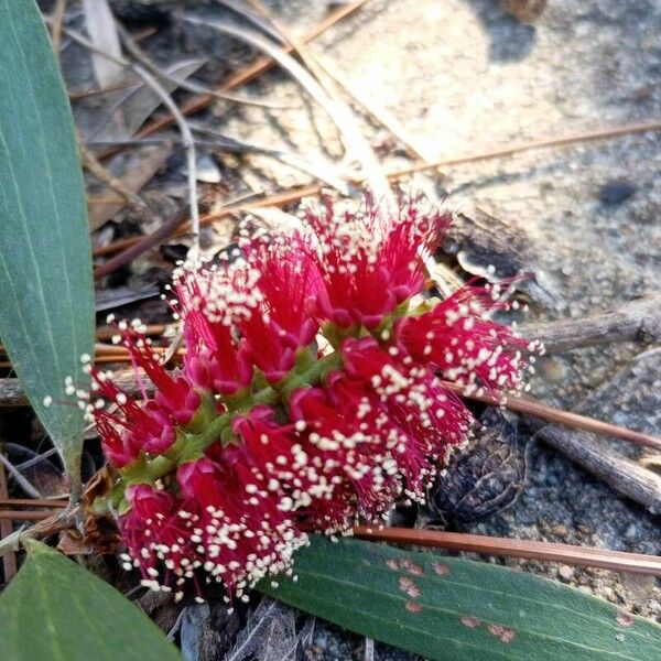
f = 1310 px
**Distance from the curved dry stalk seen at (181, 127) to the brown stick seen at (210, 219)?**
21 millimetres.

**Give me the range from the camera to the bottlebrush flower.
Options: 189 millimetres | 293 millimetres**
189 millimetres

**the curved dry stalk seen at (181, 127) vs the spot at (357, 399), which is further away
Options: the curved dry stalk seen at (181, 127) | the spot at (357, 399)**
the curved dry stalk seen at (181, 127)

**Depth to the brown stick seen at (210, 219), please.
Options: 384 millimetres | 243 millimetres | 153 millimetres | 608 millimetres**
243 millimetres

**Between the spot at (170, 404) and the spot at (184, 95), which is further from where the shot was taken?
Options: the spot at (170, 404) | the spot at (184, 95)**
the spot at (184, 95)

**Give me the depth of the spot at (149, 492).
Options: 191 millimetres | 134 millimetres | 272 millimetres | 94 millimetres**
191 millimetres

